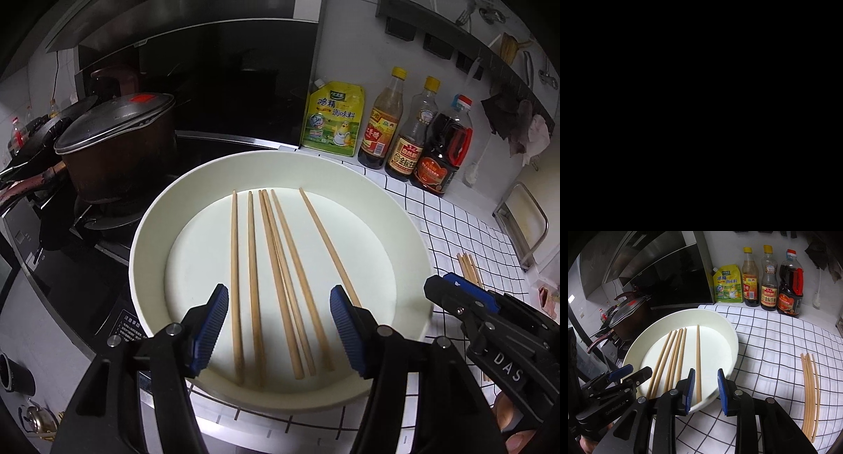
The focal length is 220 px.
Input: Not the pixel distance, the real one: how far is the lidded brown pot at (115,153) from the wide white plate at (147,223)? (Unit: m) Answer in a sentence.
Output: The distance is about 0.099 m.
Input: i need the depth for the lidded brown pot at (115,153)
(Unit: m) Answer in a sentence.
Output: It's 0.176 m away.
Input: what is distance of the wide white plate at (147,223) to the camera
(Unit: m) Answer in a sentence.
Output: It's roughly 0.179 m from the lens.
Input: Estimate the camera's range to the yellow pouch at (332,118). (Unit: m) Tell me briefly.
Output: 0.430 m from the camera.
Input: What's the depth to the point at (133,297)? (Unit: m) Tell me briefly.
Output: 0.125 m from the camera.
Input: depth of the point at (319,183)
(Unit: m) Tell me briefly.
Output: About 0.299 m from the camera.
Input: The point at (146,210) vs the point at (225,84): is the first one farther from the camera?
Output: No.
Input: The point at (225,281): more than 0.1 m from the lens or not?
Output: Yes.
